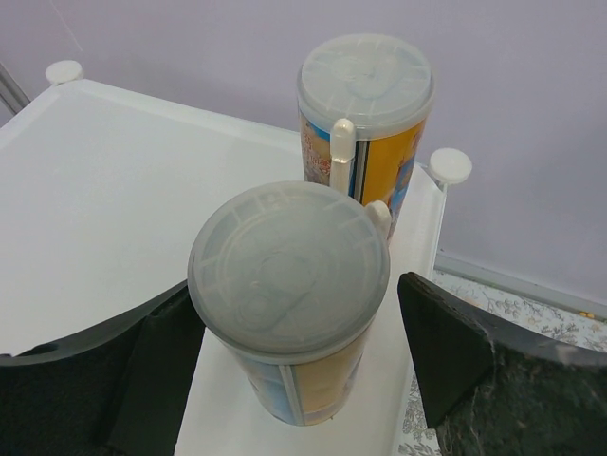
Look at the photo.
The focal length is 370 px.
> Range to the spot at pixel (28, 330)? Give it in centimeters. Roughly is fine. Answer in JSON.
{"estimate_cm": 25}
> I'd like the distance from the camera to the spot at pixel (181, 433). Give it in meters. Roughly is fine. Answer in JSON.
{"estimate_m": 0.22}
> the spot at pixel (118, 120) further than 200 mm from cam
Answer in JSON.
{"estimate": true}
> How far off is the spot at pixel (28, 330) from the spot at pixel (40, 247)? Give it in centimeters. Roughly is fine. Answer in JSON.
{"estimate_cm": 7}
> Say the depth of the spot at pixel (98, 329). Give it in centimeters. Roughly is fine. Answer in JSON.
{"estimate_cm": 9}
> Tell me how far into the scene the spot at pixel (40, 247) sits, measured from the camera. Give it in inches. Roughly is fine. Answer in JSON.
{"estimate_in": 11}
